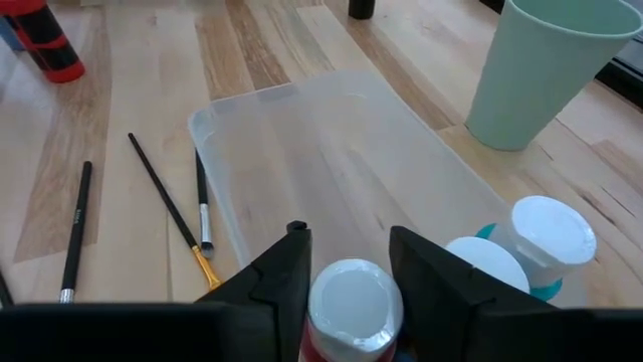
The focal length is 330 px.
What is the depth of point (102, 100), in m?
0.299
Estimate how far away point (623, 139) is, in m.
0.291
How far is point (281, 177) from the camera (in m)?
0.248
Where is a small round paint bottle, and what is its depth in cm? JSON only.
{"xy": [352, 302], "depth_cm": 8.9}
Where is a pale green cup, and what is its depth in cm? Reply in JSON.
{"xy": [543, 70], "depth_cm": 21.2}
